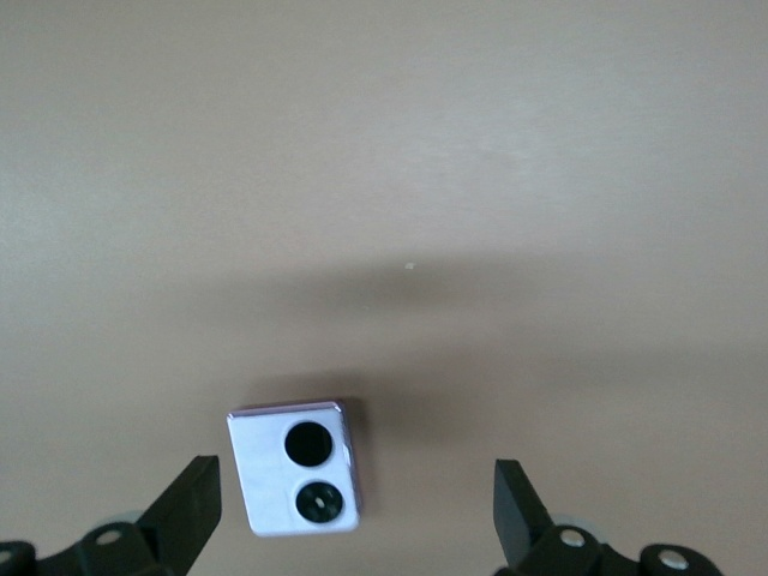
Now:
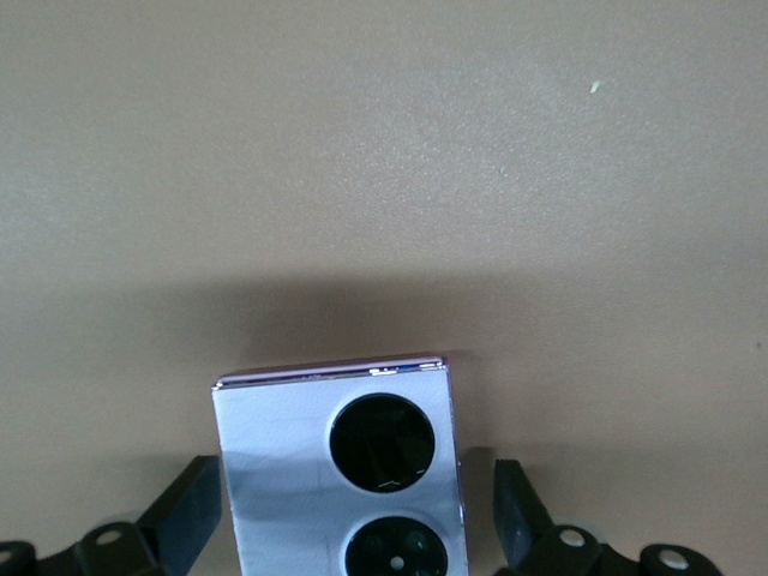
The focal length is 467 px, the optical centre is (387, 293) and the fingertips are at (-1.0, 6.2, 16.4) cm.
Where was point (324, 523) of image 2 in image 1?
[284, 484]
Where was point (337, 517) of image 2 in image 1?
[290, 480]
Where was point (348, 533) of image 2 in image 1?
[295, 488]
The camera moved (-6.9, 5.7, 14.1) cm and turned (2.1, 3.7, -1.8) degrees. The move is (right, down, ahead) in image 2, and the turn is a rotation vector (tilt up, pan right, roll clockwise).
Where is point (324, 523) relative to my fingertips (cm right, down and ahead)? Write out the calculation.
Match in image 1: (284, 484)
Lens distortion: small
Corrected for the turn = (284, 484) rotated by (-2.1, -3.7, 1.8) degrees = (243, 504)
Parallax in x = 243 - 324 = -81 px
Pixels from centre = 243 - 387 = -144 px
Depth = (focal length × move right - pixels from centre × move ahead) / parallax = (467 × (-6.9) - (-144) × 14.1) / (-81) = (-3222.3 - (-2030.4)) / (-81) = -1191.9 / (-81) = 14.7 cm
Right of the camera = (x - centre x) × depth / focal length = (324 - 387) × 14.7 / 467 = -2.0 cm
Down from the camera = (y - centre y) × depth / focal length = (523 - 293) × 14.7 / 467 = 7.2 cm
From the fingertips = (right, down, depth) - fingertips = (-2.0, 7.2, 14.7) - (-1.0, 6.2, 16.4) = (-1.0, 1.0, -1.7) cm
Between the fingers? yes
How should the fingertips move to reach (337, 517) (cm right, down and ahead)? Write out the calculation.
Match in image 1: (290, 480)
Lens distortion: small
Corrected for the turn = (290, 480) rotated by (-2.1, -3.7, 1.8) degrees = (250, 500)
Parallax in x = 250 - 337 = -87 px
Pixels from centre = 250 - 387 = -137 px
Depth = (focal length × move right - pixels from centre × move ahead) / parallax = (467 × (-6.9) - (-137) × 14.1) / (-87) = (-3222.3 - (-1931.7)) / (-87) = -1290.6 / (-87) = 14.8 cm
Right of the camera = (x - centre x) × depth / focal length = (337 - 387) × 14.8 / 467 = -1.6 cm
Down from the camera = (y - centre y) × depth / focal length = (517 - 293) × 14.8 / 467 = 7.1 cm
From the fingertips = (right, down, depth) - fingertips = (-1.6, 7.1, 14.8) - (-1.0, 6.2, 16.4) = (-0.6, 0.9, -1.6) cm
Between the fingers? yes
